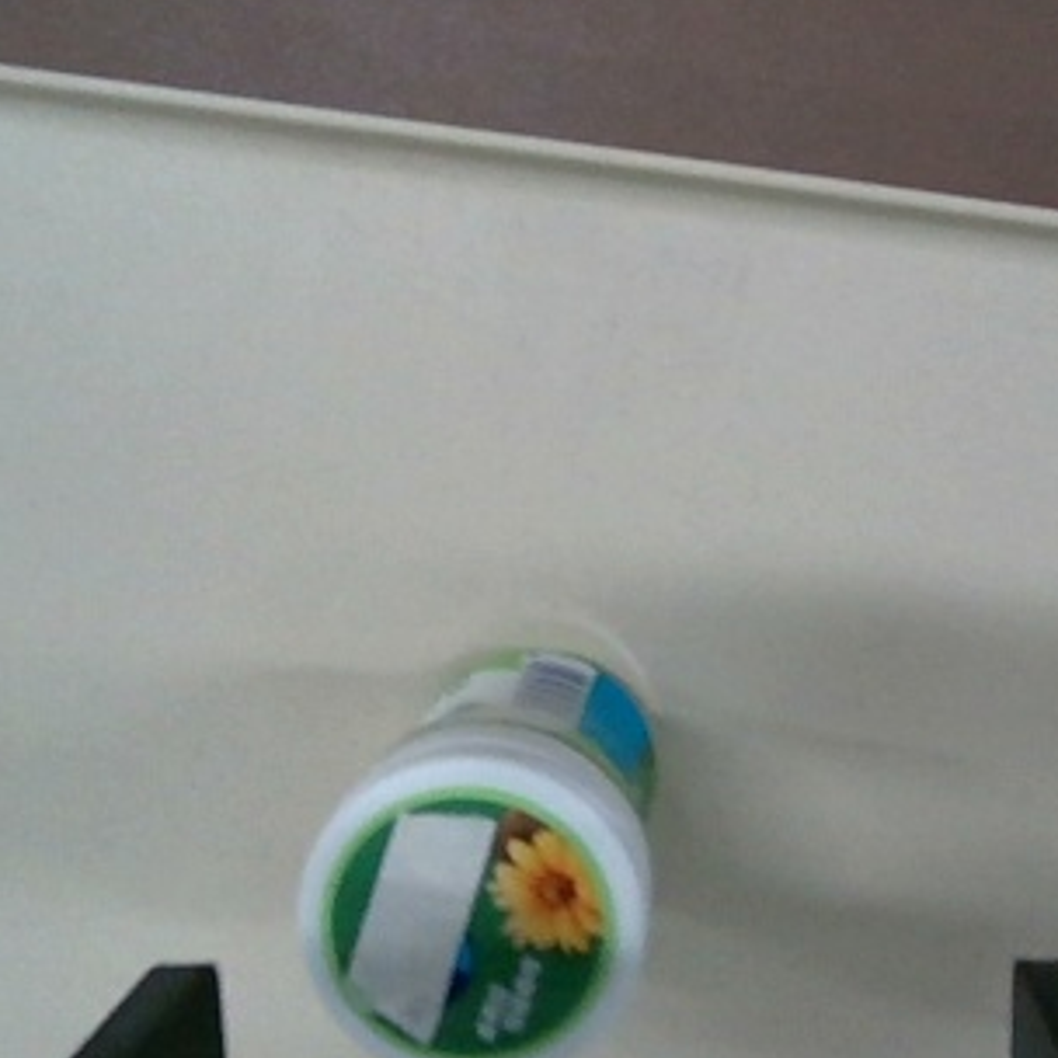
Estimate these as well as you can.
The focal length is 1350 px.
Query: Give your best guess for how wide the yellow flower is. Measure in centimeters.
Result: 1.5 cm
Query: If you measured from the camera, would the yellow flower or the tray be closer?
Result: The yellow flower
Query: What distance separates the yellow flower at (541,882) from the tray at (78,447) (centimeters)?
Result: 15.1 cm
